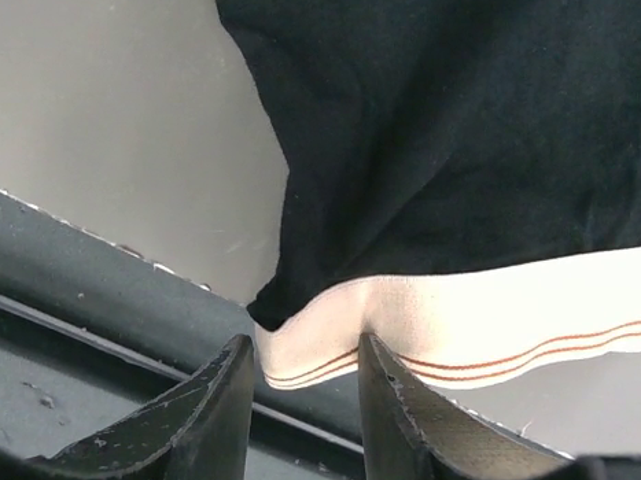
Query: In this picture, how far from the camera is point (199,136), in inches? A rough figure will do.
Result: Roughly 5 in from the viewpoint.
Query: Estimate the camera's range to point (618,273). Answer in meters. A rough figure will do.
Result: 0.14 m, roughly.
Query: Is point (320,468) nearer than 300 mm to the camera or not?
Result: Yes
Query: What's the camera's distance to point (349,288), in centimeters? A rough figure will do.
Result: It's 13 cm away.
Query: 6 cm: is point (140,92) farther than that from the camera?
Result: Yes
